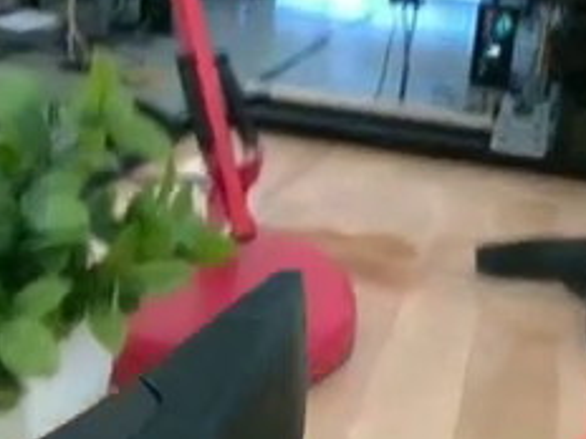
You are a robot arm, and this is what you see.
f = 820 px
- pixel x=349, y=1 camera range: 484.8 centimetres
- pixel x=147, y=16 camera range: 533.6 centimetres
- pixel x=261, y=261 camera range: 48.9 centimetres
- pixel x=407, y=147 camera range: 77.3 centimetres
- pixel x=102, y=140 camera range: 30.3 centimetres
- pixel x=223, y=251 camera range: 33.9 centimetres
